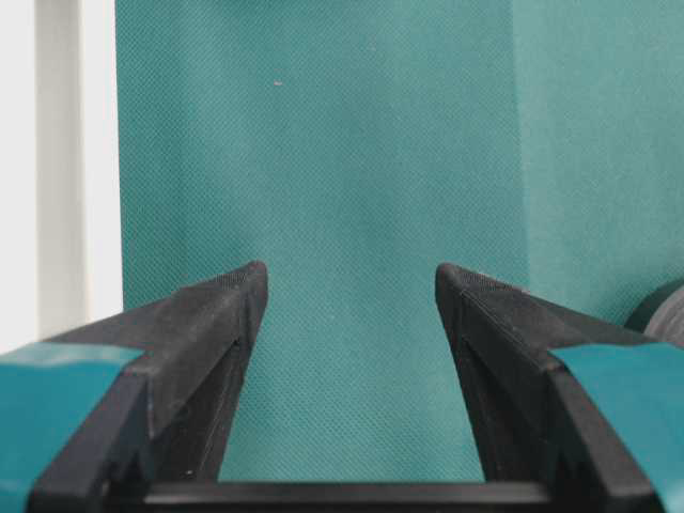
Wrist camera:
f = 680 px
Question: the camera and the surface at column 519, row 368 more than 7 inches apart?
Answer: no

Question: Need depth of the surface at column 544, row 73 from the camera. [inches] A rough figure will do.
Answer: 10 inches

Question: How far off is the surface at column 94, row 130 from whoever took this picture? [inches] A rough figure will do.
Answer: 8 inches

